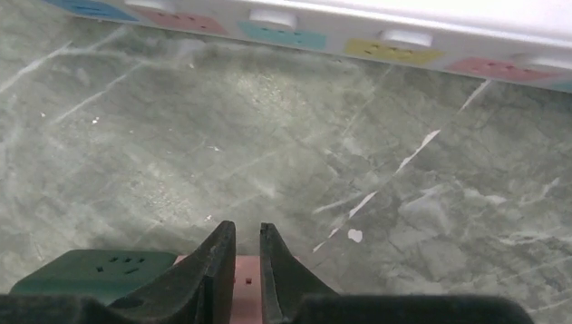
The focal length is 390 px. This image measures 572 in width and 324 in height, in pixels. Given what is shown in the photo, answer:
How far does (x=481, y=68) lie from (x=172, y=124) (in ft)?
0.451

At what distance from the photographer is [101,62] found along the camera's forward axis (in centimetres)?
19.4

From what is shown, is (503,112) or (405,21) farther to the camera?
(503,112)

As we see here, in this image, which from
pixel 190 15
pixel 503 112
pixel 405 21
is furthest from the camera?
pixel 503 112

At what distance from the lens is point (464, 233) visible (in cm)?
18.8

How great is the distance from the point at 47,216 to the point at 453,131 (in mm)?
210

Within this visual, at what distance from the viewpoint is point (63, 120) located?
0.647ft

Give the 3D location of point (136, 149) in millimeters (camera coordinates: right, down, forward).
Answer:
(-76, -6, 196)

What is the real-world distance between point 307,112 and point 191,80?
59mm

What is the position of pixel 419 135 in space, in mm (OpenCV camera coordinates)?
(61, -12, 186)

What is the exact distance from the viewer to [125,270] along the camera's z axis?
0.541 feet

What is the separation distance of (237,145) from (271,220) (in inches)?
1.60

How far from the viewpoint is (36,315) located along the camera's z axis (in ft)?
0.100

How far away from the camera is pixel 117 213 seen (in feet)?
0.652

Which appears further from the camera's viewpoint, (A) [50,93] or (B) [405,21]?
(A) [50,93]

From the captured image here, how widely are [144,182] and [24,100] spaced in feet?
0.255

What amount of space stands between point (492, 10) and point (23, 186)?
22.3 centimetres

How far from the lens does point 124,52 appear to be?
19.3cm

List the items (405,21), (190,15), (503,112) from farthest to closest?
(503,112) → (190,15) → (405,21)

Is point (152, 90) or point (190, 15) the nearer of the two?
point (190, 15)

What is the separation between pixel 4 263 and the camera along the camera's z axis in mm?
205

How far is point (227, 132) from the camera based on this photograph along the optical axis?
0.192 m

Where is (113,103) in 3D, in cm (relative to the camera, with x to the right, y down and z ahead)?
(-8.7, -2.9, 19.5)
